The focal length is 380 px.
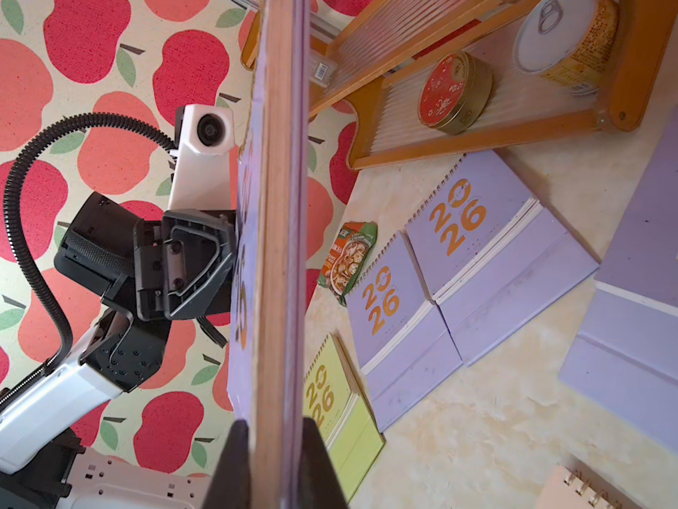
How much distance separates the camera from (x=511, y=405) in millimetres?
377

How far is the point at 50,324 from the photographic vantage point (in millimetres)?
665

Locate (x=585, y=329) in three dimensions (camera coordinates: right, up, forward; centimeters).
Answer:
(18.9, -5.4, 34.6)

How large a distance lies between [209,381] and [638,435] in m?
0.739

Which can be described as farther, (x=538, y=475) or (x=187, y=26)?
(x=187, y=26)

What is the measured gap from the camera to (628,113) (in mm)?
353

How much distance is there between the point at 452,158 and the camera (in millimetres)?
553

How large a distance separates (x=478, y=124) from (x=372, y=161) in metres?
0.219

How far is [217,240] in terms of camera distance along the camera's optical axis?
21.5 centimetres

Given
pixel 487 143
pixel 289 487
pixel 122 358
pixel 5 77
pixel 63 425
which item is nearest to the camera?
pixel 289 487

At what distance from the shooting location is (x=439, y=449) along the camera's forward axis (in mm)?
426

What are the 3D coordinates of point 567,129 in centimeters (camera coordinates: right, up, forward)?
(20.3, 10.8, 38.5)

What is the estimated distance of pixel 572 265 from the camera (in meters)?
0.370

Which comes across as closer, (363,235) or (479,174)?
(479,174)

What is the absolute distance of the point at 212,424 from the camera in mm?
849

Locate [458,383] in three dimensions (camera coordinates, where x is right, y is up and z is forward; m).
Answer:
(0.118, -0.125, 0.433)

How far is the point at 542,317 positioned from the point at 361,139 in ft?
1.636

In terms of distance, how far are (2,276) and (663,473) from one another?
0.906 meters

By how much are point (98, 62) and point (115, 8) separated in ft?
0.327

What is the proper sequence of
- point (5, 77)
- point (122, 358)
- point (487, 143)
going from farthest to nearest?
point (5, 77)
point (487, 143)
point (122, 358)

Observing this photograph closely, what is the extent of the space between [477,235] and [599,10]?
0.707 feet

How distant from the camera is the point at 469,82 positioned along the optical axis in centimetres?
51.2

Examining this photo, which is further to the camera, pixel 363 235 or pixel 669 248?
pixel 363 235
